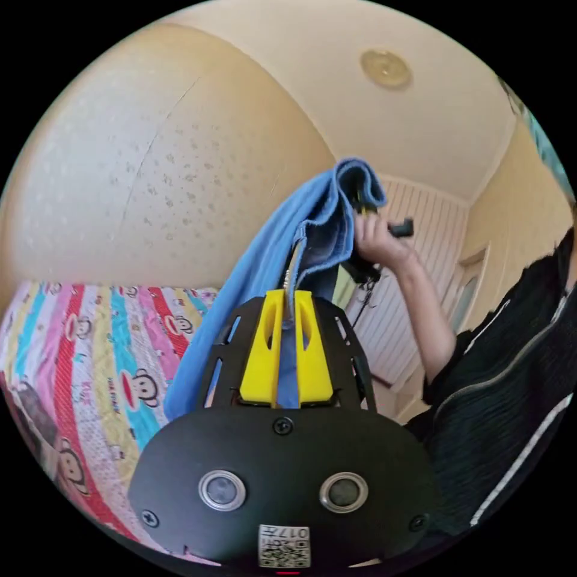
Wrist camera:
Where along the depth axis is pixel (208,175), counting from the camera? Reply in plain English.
The camera is 1157 millimetres from pixel (208,175).
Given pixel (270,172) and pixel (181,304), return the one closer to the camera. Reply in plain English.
Closer: pixel (181,304)
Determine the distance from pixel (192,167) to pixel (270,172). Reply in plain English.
It comes to 913 millimetres.
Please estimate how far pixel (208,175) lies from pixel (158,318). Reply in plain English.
Just about 1237 millimetres.
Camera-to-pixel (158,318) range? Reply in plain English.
About 924 millimetres from the camera.
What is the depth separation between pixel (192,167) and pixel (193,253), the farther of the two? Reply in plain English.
Roughly 380 millimetres farther from the camera.
